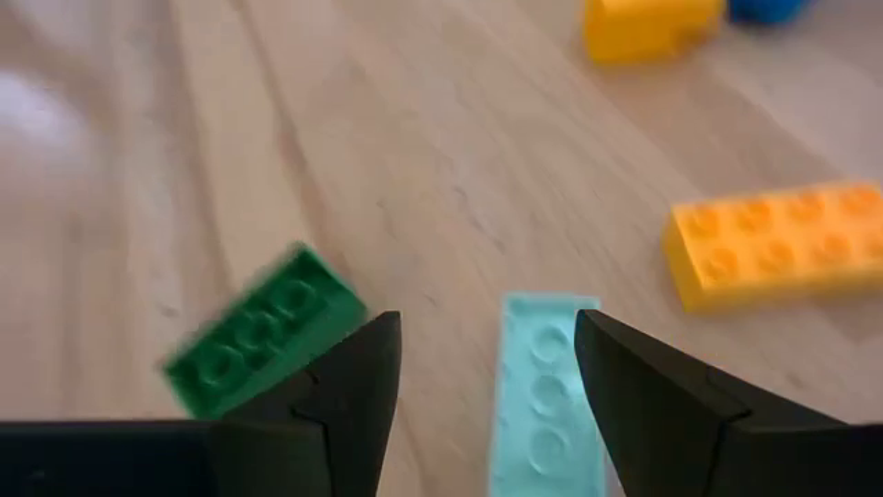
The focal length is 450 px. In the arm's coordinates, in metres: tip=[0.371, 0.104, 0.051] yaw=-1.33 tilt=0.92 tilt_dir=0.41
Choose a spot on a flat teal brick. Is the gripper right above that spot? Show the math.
Flat teal brick: at (544, 394)
Where the gripper would land: (504, 372)
Error right in the image ≈ 0.013 m
Error up in the image ≈ -0.007 m
Image right, in the arm's axes = (cos(yaw), sin(yaw)) = (cos(-1.33), sin(-1.33)) = (0.238, -0.971)
Image up, in the arm's axes = (-sin(yaw), cos(yaw)) = (0.971, 0.238)
Move = error right × image right + error up × image up = 0.013 × (0.238, -0.971) + (-0.007) × (0.971, 0.238) = (-0.004, -0.014) m
New position = tip + move = (0.371, 0.104) + (-0.004, -0.014) = (0.367, 0.090) m
Distance to move = √((-0.004)² + (-0.014)²) = 0.015 m
Lined up (within 0.02 m)? 0.015 < 0.02, so yes
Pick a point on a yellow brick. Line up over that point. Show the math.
Yellow brick: at (780, 242)
Where the gripper would land: (504, 372)
Error right in the image ≈ 0.091 m
Error up in the image ≈ 0.034 m
Image right, in the arm's axes = (cos(yaw), sin(yaw)) = (cos(-1.33), sin(-1.33)) = (0.238, -0.971)
Image up, in the arm's axes = (-sin(yaw), cos(yaw)) = (0.971, 0.238)
Move = error right × image right + error up × image up = 0.091 × (0.238, -0.971) + 0.034 × (0.971, 0.238) = (0.055, -0.080) m
New position = tip + move = (0.371, 0.104) + (0.055, -0.080) = (0.426, 0.024) m
Distance to move = √(0.055² + (-0.080)²) = 0.097 m
Lined up to begin with (within 0.02 m)? 0.097 ≥ 0.02, so no
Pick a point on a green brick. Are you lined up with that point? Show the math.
Green brick: at (262, 344)
Where the gripper would land: (504, 372)
Error right in the image ≈ -0.079 m
Error up in the image ≈ 0.010 m
Image right, in the arm's axes = (cos(yaw), sin(yaw)) = (cos(-1.33), sin(-1.33)) = (0.238, -0.971)
Image up, in the arm's axes = (-sin(yaw), cos(yaw)) = (0.971, 0.238)
Move = error right × image right + error up × image up = -0.079 × (0.238, -0.971) + 0.010 × (0.971, 0.238) = (-0.009, 0.079) m
New position = tip + move = (0.371, 0.104) + (-0.009, 0.079) = (0.362, 0.183) m
Distance to move = √((-0.009)² + 0.079²) = 0.080 m
Lined up (within 0.02 m)? 0.080 ≥ 0.02, so no
